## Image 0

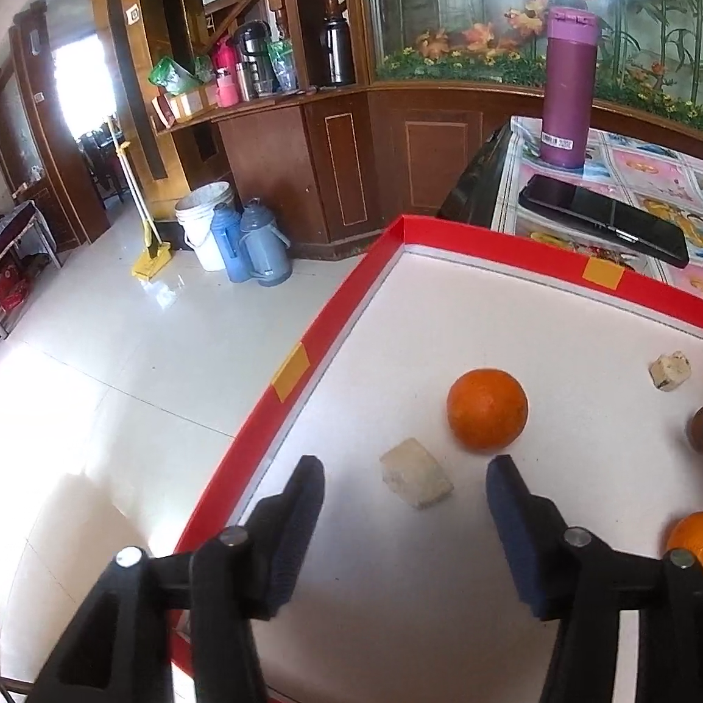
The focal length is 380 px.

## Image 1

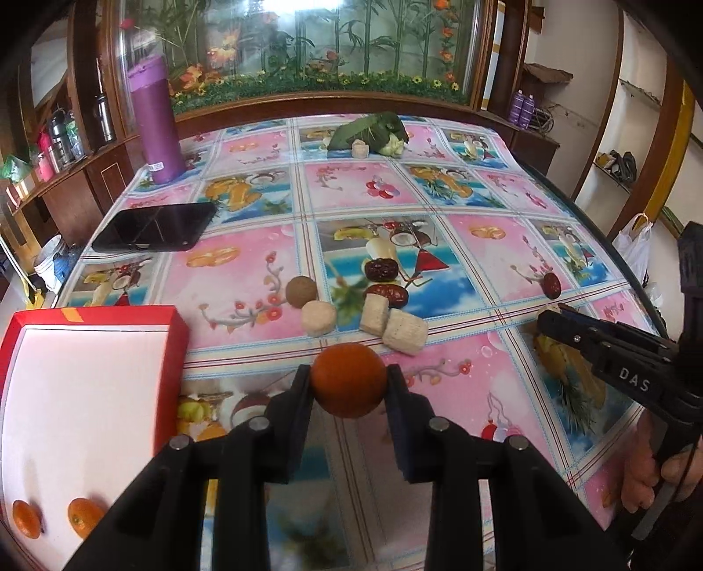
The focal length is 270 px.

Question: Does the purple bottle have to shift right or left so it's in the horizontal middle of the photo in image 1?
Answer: Right.

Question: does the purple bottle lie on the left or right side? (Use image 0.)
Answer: Right.

